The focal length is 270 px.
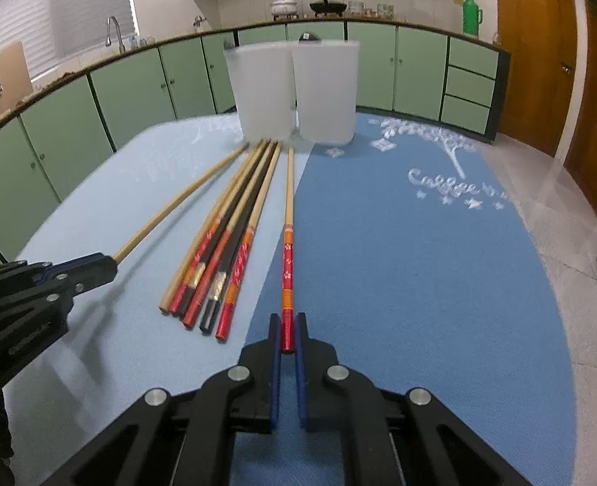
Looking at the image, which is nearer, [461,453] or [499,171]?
[461,453]

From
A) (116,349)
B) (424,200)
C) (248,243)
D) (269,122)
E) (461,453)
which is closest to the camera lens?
(461,453)

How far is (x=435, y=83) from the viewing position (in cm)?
143.6

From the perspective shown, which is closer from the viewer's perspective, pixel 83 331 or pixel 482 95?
pixel 83 331

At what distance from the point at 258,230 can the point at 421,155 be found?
21.0 centimetres

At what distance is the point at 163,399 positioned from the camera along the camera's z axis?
0.184 feet

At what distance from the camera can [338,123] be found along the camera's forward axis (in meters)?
0.276

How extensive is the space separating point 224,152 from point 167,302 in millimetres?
209

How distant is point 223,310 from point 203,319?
13mm

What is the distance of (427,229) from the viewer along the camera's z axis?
0.616 ft

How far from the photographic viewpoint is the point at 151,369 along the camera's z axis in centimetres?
12.1

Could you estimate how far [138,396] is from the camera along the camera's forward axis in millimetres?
109

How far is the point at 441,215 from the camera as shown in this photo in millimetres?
199

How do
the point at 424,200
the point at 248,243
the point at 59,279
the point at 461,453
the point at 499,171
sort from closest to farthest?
1. the point at 461,453
2. the point at 59,279
3. the point at 248,243
4. the point at 424,200
5. the point at 499,171

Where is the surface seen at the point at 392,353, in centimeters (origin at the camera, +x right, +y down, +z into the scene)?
(5.0, 5.7, 12.4)

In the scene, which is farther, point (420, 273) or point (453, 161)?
point (453, 161)

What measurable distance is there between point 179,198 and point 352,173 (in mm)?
161

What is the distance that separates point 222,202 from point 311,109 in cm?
14.8

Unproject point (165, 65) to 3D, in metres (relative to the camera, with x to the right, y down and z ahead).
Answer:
(-0.805, -1.116, 1.221)

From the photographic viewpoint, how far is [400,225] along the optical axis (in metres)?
0.192

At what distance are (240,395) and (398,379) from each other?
0.283ft

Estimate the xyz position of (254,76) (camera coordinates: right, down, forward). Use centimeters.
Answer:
(-4.6, -18.4, 24.9)

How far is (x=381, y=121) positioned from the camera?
13.65 inches
